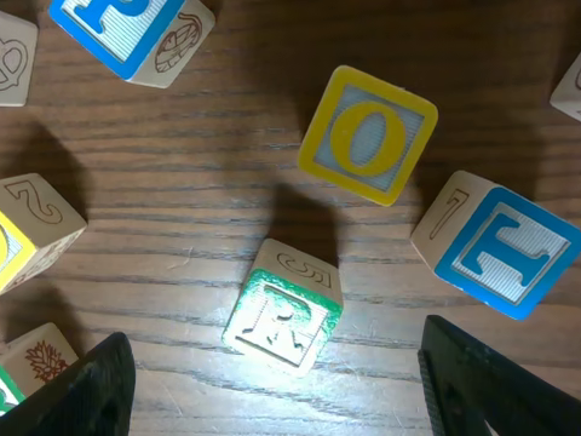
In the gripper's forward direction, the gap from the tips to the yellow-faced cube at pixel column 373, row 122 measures 3.2 centimetres.
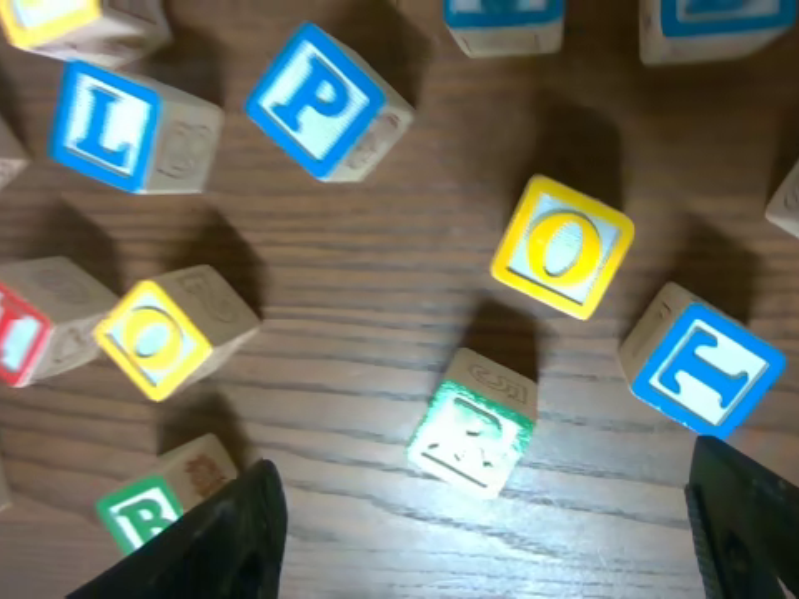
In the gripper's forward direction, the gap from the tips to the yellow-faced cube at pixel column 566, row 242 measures 6.3 centimetres.
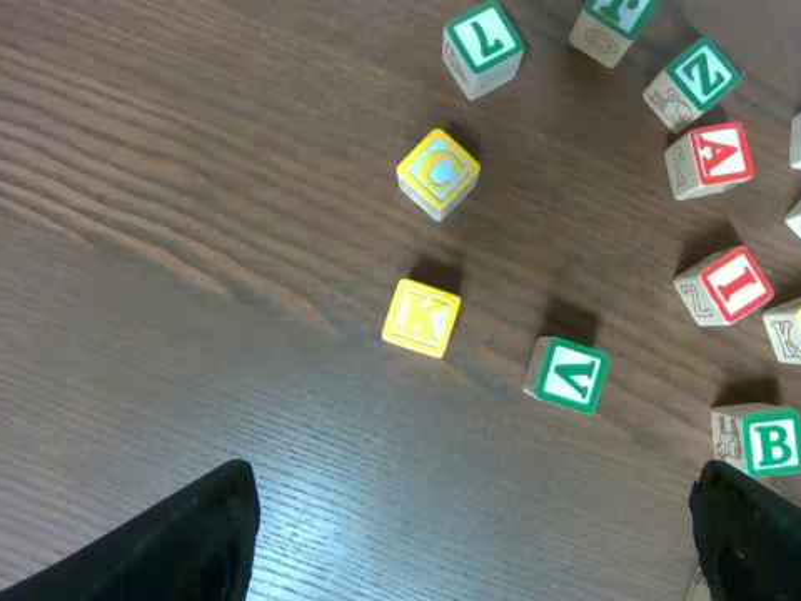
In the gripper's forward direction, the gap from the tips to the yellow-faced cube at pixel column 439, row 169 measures 18.7 centimetres.
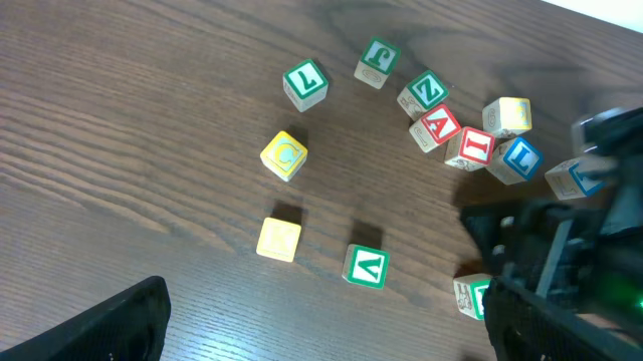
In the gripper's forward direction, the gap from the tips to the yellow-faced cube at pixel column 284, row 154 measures 18.5 centimetres.
